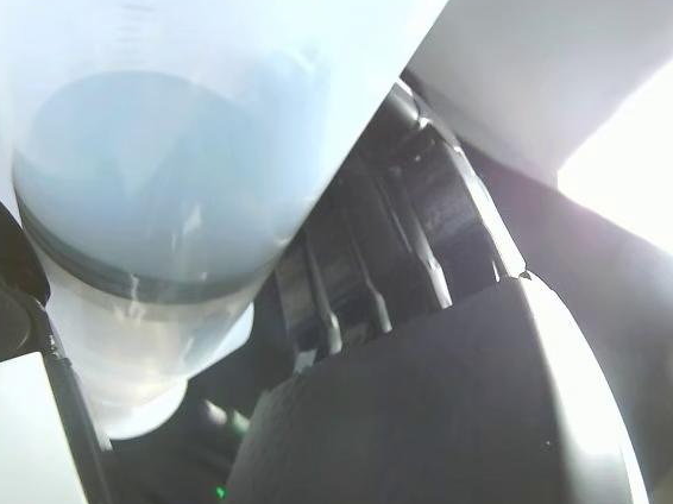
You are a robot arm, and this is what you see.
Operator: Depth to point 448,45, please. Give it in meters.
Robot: ~0.43 meters
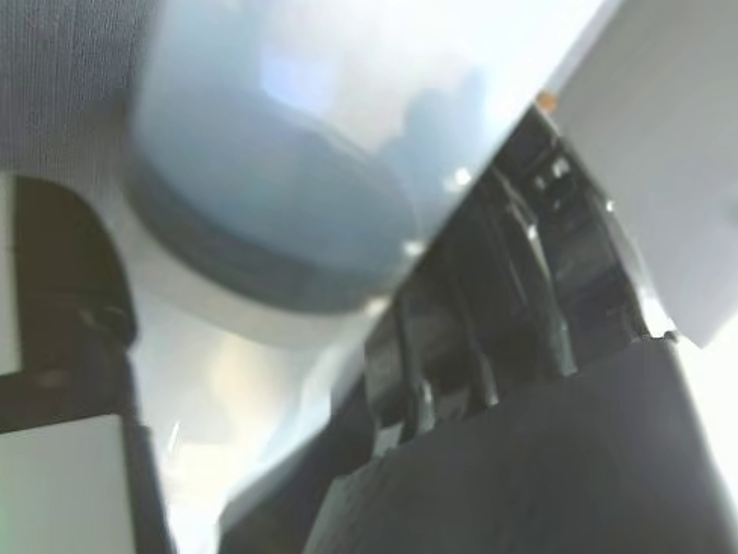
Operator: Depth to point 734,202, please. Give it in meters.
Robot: ~0.46 meters
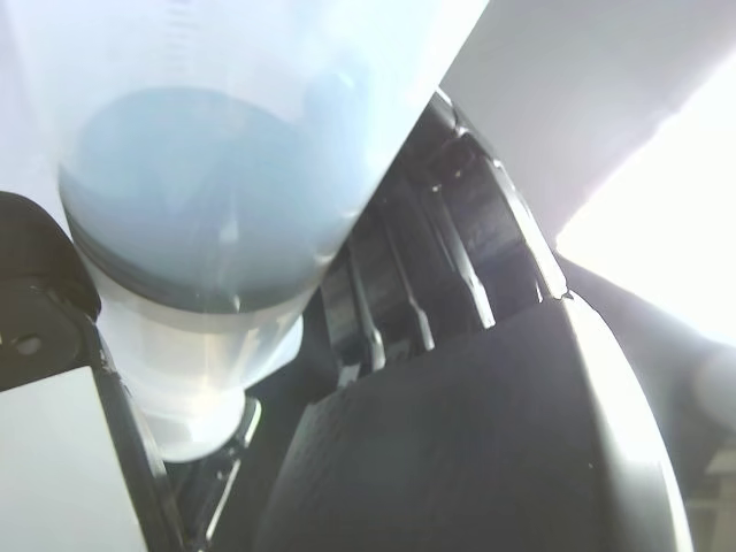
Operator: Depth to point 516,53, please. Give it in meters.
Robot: ~0.41 meters
